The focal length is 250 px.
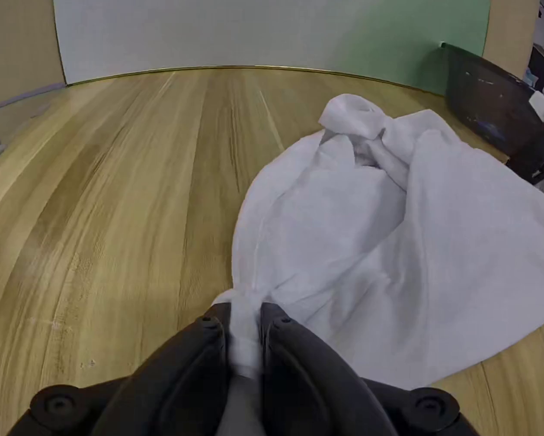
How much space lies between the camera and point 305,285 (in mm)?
138

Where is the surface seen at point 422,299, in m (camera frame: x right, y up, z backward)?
(0.090, -0.049, -0.126)

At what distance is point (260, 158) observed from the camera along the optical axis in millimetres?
233

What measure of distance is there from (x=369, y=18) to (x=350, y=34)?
0.063 meters

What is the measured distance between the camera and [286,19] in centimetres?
39.8

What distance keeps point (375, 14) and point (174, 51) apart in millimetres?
457

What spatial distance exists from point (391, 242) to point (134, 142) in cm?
26.6

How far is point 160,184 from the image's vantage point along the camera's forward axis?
19.3 centimetres

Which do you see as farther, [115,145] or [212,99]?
[212,99]

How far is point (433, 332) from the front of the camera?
118 mm

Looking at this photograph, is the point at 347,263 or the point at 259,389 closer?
the point at 259,389

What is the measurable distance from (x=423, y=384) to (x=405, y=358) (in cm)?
2.1

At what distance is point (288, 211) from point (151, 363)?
4.78 inches

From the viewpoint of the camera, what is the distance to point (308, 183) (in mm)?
179

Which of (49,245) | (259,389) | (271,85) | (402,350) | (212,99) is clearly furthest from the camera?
(271,85)

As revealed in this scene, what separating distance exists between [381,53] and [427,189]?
0.486 meters

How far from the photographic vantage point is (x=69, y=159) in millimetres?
204

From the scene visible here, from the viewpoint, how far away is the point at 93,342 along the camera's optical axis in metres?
0.102

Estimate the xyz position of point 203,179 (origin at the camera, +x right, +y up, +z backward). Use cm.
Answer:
(-5.9, 3.3, -20.4)

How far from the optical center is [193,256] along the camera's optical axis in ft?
0.500

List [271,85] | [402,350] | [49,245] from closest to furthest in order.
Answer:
[402,350], [49,245], [271,85]

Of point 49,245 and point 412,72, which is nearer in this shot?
point 49,245

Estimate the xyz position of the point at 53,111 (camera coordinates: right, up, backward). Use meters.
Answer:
(-0.388, 0.186, -0.292)
